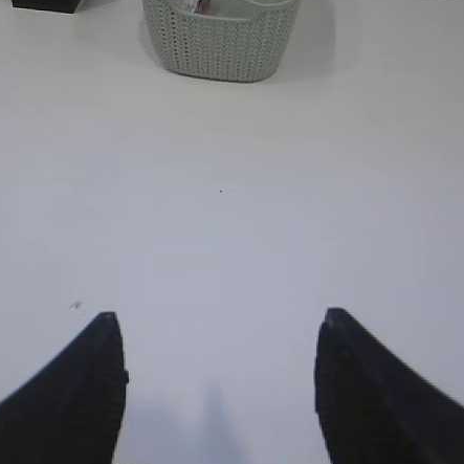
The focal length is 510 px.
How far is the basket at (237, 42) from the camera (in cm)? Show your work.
Real size ~ 13.4 cm
Edge pixels: (150, 33), (290, 33)
Apparent size = 290 - 150 = 140 px
Distance from the camera = focal length * real size / apparent size = 510 * 13.4 / 140 = 48.8 cm
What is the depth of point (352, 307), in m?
0.368
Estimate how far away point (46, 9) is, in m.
0.588
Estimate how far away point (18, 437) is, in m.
0.068
